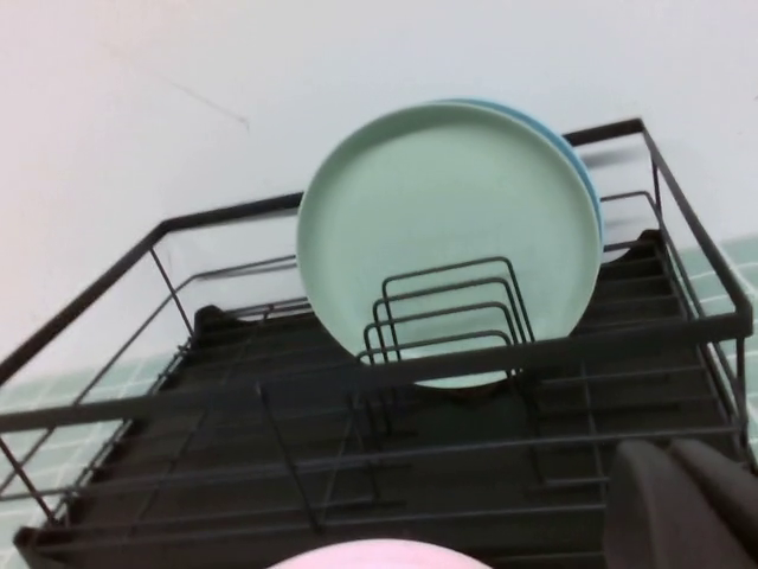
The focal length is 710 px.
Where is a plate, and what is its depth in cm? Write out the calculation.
Position in the image: (451, 184)
Endpoints: (297, 248), (591, 206)
Size in pixels = √((591 − 297)² + (248 − 206)²) = 297 px
Physical size ≈ 19.3 cm
Distance from the camera = focal length × physical size / size in pixels = 710 × 19.3 / 297 = 46.1 cm
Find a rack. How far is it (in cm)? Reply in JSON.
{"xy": [514, 471], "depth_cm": 39.9}
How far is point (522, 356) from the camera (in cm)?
29.5
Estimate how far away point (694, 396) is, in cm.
37.4
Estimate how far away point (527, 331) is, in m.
0.464
